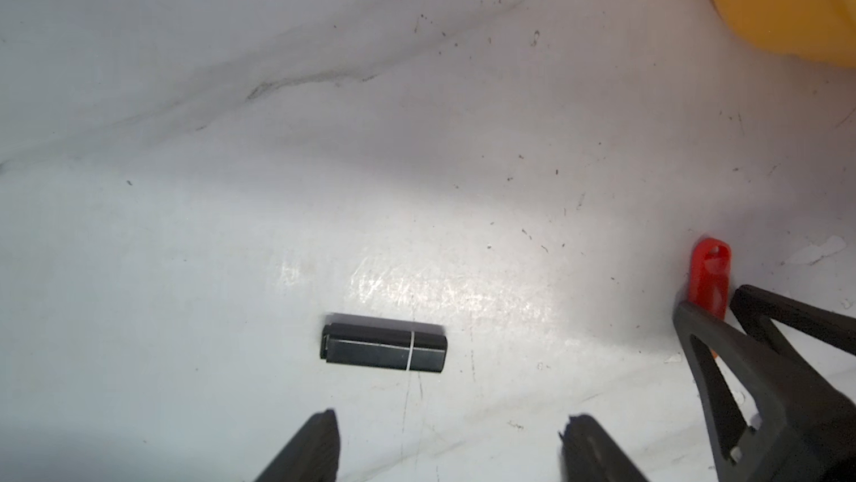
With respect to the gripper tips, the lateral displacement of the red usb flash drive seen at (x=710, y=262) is 12 cm right.
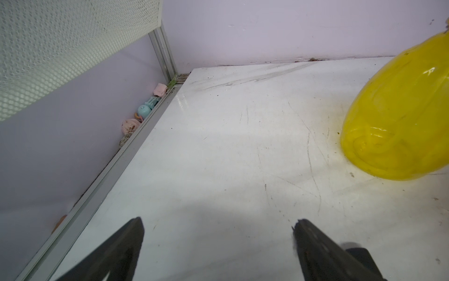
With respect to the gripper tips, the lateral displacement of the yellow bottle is 15 cm right.
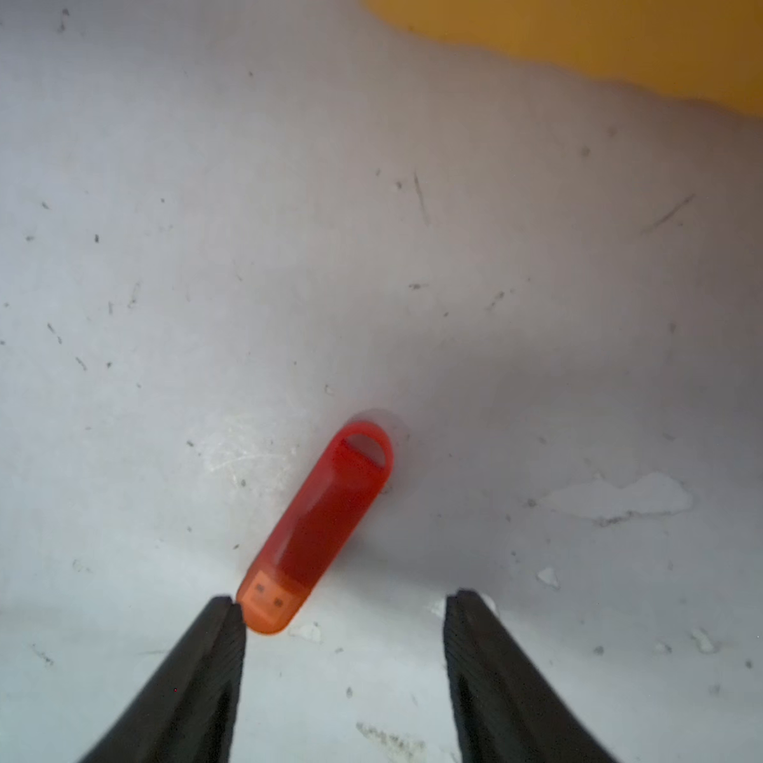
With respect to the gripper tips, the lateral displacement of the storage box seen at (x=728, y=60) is 8 cm right.
